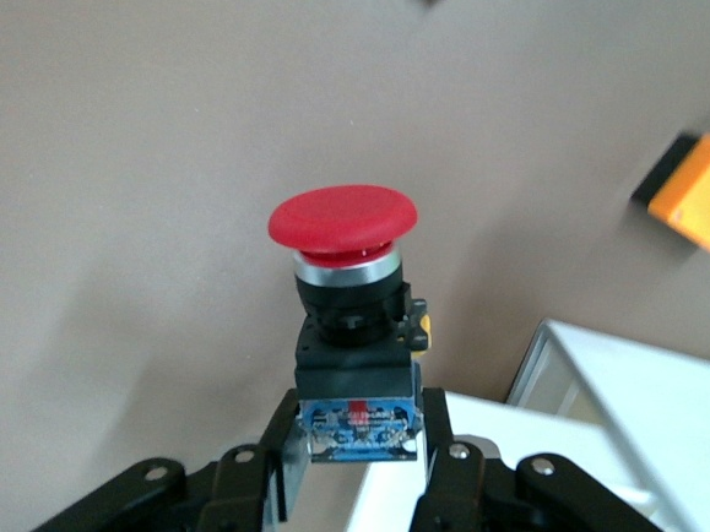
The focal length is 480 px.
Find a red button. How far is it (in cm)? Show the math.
Position in the image: (347, 224)
Edges: (269, 226), (412, 226)
Size in the image = 412 − 269 = 143 px
Physical size ≈ 3.8 cm
Distance = focal length × physical size ÷ size in the image = 480 × 3.8 ÷ 143 = 12.8 cm
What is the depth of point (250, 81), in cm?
39.1
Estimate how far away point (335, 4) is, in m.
0.371
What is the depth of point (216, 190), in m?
0.424
